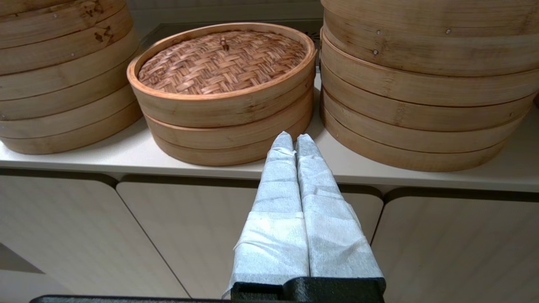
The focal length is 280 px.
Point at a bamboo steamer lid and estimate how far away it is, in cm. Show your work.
Pixel: (217, 72)
Edges: (132, 87), (314, 63)
Apparent size = sqrt((314 - 132)^2 + (87 - 63)^2) = 184 px
True size: about 23.7 cm
Distance from the camera = focal length * true size / apparent size = 280 * 23.7 / 184 = 36.1 cm
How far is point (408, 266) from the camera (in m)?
0.496
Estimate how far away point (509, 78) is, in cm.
26.5
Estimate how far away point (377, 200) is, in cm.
37.8
